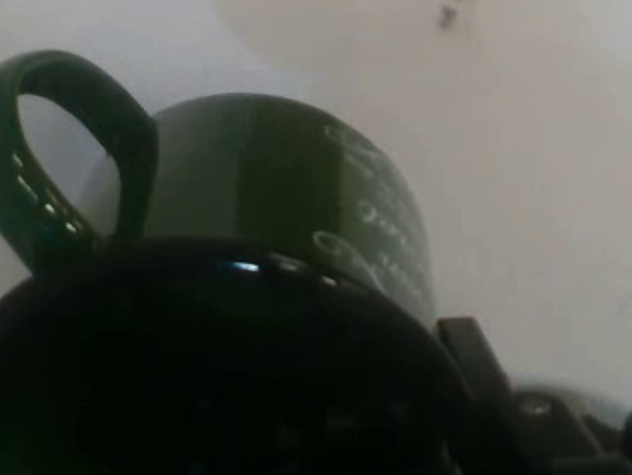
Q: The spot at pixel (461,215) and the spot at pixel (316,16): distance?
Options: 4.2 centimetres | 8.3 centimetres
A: 8.3 centimetres
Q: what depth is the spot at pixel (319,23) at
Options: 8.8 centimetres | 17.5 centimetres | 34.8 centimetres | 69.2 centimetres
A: 34.8 centimetres
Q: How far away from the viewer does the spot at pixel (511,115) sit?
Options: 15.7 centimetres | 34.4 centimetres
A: 34.4 centimetres
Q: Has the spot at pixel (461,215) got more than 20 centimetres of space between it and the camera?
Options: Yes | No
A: Yes
